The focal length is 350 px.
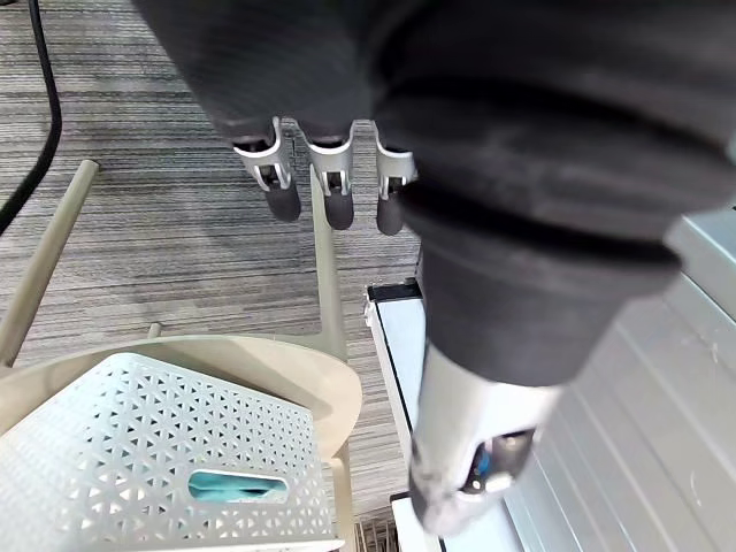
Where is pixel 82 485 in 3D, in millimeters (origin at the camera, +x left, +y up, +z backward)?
(175, -120, -204)

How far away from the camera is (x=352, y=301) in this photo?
89.3 centimetres

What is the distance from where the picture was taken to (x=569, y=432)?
34.5cm

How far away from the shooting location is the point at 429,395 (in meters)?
0.100

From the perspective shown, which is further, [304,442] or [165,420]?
[304,442]

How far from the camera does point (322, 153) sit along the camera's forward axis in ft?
0.421

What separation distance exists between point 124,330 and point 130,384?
0.687 m

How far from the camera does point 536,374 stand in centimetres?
7.9

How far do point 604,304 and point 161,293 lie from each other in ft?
2.828

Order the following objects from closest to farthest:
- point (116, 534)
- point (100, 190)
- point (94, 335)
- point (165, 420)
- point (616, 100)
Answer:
1. point (616, 100)
2. point (116, 534)
3. point (165, 420)
4. point (100, 190)
5. point (94, 335)

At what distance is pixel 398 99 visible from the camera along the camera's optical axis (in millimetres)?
62

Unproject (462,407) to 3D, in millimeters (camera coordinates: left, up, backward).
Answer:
(-22, -32, -90)

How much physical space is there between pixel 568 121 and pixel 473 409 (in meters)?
0.068

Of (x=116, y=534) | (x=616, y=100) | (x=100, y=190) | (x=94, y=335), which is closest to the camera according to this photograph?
(x=616, y=100)

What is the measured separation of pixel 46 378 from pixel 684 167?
1.389ft

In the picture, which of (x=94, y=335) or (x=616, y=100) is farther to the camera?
(x=94, y=335)

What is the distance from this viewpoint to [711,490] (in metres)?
0.210

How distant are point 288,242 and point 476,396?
684 mm

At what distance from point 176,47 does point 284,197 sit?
0.077 metres

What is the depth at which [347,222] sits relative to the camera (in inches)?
7.23

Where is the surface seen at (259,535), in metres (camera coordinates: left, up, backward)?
(0.089, -0.189, -0.261)

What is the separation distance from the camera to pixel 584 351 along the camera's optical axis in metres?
0.078

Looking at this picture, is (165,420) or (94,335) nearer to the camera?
(165,420)
